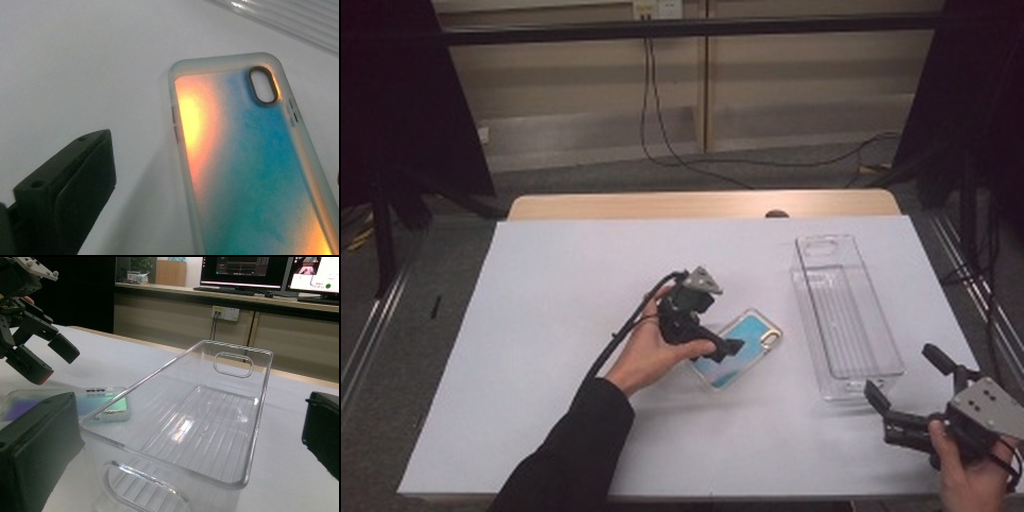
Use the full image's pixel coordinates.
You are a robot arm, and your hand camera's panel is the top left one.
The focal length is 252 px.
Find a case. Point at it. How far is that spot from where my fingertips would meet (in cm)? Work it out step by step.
Where the fingertips would meet: pixel (221, 140), depth ≈ 11.4 cm
Case: pixel (250, 159), depth ≈ 14.5 cm
Ahead = object depth − fingertip depth = 14.5 − 11.4 = 3.1 cm
Right of the fingertips ≈ 1.9 cm
Down from the fingertips ≈ 1.3 cm
Straight-line distance = √(ahead² + right² + down²) = √(3.1² + 1.9² + 1.3²) = 3.9 cm
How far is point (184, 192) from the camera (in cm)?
13.3
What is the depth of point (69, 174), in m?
0.066
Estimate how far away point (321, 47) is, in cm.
19.3
